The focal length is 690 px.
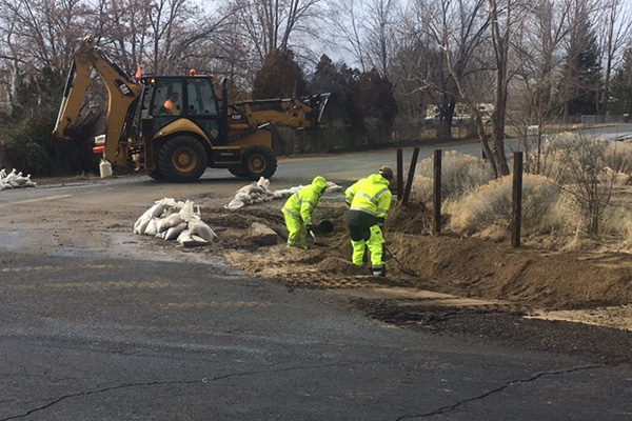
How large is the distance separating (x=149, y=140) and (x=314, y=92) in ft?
75.4

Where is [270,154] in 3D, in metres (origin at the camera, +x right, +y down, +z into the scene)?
(-1.32, -1.62, 19.81)

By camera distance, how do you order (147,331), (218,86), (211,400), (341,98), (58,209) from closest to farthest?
1. (211,400)
2. (147,331)
3. (58,209)
4. (218,86)
5. (341,98)

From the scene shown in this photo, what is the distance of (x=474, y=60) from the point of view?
37.3 meters

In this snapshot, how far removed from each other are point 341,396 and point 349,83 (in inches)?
1517

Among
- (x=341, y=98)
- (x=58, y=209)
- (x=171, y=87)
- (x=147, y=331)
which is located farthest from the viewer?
(x=341, y=98)

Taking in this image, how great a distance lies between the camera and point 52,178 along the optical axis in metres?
24.1

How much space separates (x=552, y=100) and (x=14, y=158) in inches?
751

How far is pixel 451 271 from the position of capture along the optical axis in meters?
9.98

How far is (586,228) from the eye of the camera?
10.1m

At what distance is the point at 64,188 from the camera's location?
59.2 feet

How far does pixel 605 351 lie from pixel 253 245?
5.84m

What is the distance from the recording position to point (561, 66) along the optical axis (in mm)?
16984

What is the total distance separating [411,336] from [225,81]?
551 inches

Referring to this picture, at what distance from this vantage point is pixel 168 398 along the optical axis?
461 centimetres

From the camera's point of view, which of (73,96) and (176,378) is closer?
(176,378)

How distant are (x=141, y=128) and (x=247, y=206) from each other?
581 centimetres

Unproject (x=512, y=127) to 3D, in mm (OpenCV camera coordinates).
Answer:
(4320, -1818, 15141)

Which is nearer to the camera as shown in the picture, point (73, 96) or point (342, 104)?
point (73, 96)

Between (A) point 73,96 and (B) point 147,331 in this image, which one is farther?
(A) point 73,96

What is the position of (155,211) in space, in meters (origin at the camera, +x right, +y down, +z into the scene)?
(-2.69, 0.01, 11.52)

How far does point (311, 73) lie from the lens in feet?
143

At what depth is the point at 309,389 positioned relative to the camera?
478 centimetres
